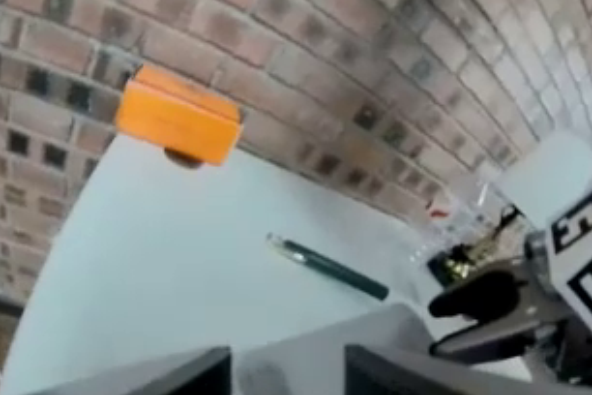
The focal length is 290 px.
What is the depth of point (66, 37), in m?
0.329
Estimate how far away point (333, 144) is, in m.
0.527
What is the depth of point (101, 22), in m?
0.330
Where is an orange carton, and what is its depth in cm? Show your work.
Location: (165, 111)
Edges: (124, 95), (239, 137)
Span in pixels = √((239 - 124)² + (137 - 95)²) = 122 px
Real span ≈ 15.6 cm
Distance from the camera = focal length × real span / span in pixels = 290 × 15.6 / 122 = 37.1 cm
